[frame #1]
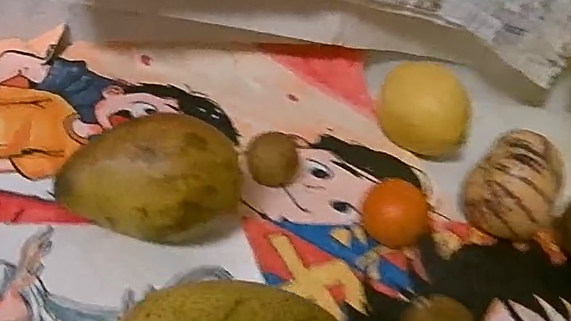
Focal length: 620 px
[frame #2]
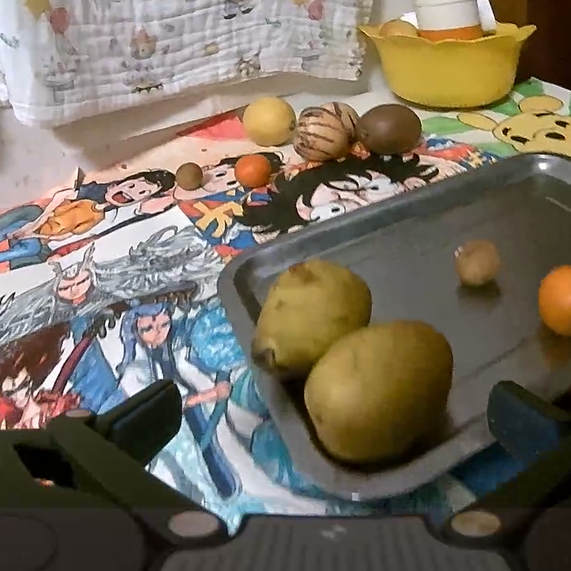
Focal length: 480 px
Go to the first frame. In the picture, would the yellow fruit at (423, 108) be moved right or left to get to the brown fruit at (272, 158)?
Left.
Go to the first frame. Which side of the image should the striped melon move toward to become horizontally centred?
Left.
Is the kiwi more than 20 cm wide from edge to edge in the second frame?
No.
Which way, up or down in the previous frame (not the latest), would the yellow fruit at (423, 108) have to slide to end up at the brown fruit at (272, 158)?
Down.
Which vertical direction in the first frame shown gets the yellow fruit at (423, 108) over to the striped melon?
Down.
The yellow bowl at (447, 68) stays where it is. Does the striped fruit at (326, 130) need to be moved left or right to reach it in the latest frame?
Right.
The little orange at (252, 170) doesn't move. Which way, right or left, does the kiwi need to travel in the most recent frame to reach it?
Left.
